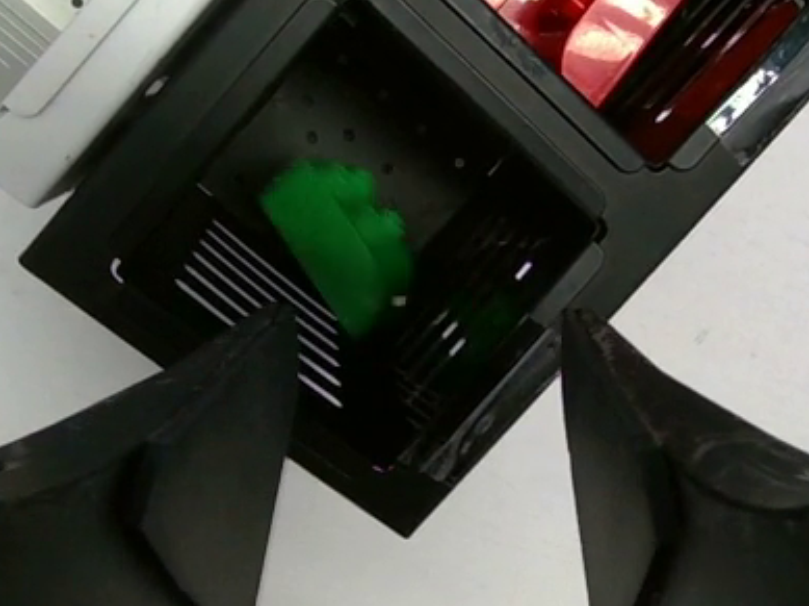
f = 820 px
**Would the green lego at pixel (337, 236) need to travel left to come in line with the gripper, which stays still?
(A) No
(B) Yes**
(A) No

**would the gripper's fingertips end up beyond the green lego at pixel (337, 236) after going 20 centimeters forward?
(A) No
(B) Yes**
(B) Yes

